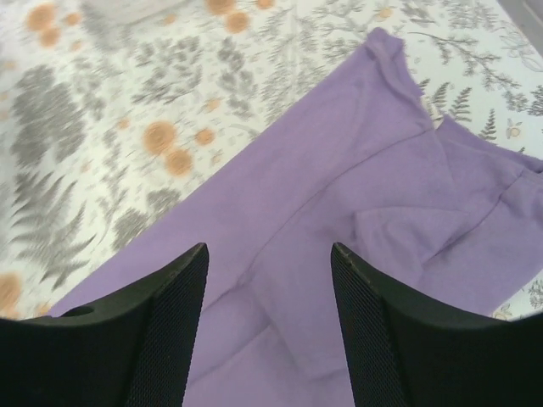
How far is the surface at (489, 296) from me, looking through this camera, in metres? Roughly is fine. Return JSON.
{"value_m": 0.26}
Need the farther of the surface at (11, 253) and the surface at (406, 168) from the camera. Return JSON.
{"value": "surface at (11, 253)"}
Say the depth of the surface at (263, 214). (in metres) Roughly is fine. Return JSON.
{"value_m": 0.32}
Based on this photo, what's the distance between the surface at (256, 124) and the surface at (263, 214), in metres? Roughly is fine. Return JSON.
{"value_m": 0.10}
The surface at (256, 124) is less than 0.6 m from camera, true? Return JSON.
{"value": true}
what is distance of the surface at (16, 131) to the camera
(in metres) Roughly is fine. Return JSON.
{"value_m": 0.41}
I'd like to know the distance between the surface at (520, 52) and the surface at (16, 131). (in metres) Roughly is fine. Return JSON.
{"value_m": 0.56}
